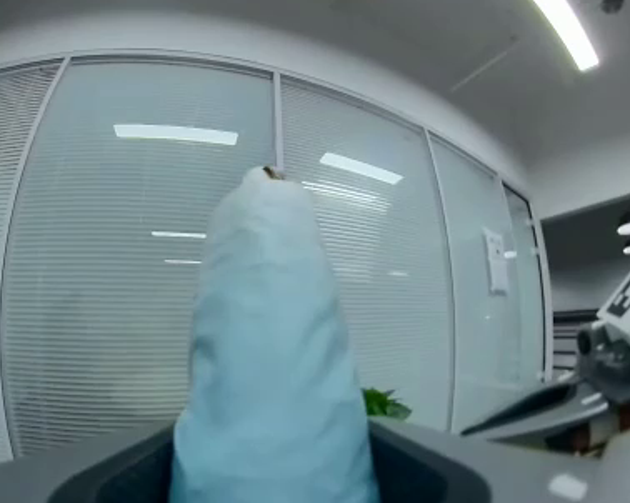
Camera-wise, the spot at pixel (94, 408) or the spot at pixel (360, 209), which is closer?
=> The spot at pixel (94, 408).
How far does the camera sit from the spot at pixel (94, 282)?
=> Approx. 0.65m.
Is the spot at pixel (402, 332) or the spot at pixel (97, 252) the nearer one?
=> The spot at pixel (97, 252).
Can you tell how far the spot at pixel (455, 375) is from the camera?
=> Approx. 1.34m.
